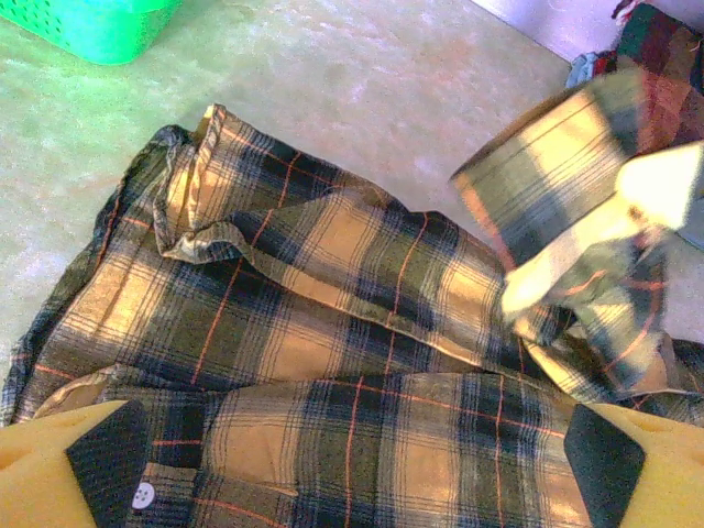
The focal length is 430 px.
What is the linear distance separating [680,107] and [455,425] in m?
0.440

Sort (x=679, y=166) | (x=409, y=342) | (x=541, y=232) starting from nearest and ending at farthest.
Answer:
1. (x=679, y=166)
2. (x=541, y=232)
3. (x=409, y=342)

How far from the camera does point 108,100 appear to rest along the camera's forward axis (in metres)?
0.320

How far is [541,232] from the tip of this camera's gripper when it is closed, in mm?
154

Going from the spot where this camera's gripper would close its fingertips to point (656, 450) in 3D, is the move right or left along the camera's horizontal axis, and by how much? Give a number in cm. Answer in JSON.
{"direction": "right", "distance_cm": 5.1}

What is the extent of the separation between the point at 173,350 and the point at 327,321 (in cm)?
10.9

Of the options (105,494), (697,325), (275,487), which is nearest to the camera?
(105,494)

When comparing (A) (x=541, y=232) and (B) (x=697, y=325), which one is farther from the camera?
(B) (x=697, y=325)

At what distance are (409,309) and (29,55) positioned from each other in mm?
340

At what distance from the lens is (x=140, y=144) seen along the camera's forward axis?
318mm

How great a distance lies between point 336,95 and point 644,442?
0.400 m

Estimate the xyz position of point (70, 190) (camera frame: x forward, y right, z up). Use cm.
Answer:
(28.7, -18.9, 4.9)

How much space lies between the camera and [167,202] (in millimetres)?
295

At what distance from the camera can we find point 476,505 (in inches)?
12.50

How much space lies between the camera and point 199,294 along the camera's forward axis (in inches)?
11.51

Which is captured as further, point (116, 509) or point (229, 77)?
point (229, 77)

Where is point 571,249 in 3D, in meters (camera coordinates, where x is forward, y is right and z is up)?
(0.220, 0.112, 0.007)

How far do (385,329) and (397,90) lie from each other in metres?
0.262

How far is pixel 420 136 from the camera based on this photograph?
447 millimetres

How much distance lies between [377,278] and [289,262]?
0.257 feet

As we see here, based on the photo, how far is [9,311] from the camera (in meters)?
0.250

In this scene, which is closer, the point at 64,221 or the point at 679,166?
the point at 679,166

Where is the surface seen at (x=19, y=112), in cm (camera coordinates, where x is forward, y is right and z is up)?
(29.1, -22.6, 10.2)

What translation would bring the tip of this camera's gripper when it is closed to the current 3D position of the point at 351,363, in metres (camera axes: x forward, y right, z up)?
(0.229, -0.002, -0.045)

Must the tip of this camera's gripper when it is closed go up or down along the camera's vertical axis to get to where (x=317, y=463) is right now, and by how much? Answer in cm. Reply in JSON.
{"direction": "down", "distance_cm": 10.3}

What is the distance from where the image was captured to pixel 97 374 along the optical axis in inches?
9.74

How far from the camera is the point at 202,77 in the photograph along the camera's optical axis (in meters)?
0.362
